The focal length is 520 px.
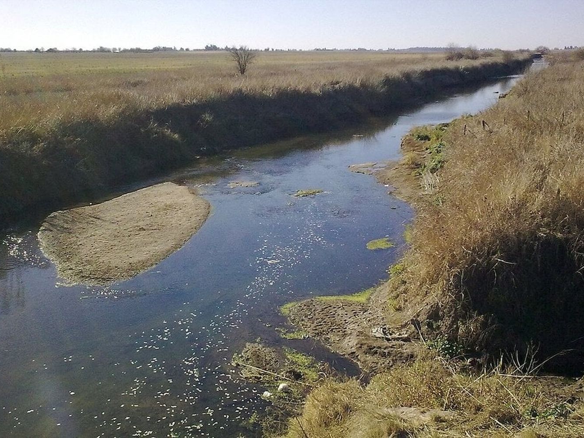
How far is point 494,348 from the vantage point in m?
7.99

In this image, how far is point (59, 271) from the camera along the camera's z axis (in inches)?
472

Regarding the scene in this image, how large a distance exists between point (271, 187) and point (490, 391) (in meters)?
13.9

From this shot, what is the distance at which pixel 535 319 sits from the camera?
824cm

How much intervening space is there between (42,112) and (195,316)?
45.2ft

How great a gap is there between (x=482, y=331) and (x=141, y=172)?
1682 cm

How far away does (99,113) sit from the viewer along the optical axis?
2181 cm

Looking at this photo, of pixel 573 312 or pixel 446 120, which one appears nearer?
pixel 573 312

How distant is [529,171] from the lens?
10223 millimetres

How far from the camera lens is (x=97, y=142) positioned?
20.8 m

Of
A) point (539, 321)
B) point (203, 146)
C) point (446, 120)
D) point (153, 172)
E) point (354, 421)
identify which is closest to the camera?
point (354, 421)

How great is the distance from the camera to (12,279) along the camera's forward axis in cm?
1170

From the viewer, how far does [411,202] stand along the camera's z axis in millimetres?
16516

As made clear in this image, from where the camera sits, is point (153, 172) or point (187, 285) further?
point (153, 172)

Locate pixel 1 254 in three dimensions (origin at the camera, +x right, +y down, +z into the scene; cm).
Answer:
(-741, 92, 1320)

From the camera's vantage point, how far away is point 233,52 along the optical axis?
150 ft

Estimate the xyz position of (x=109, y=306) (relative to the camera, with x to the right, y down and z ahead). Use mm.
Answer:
(-3625, 1745, 10313)

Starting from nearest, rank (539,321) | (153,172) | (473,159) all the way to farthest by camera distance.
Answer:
(539,321)
(473,159)
(153,172)

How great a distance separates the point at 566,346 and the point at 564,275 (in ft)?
3.79

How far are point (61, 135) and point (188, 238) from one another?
8.69 metres

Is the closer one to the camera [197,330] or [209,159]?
[197,330]

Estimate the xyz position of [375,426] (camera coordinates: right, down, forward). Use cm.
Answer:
(87, 218, 545)

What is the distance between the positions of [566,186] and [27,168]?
16.0 meters
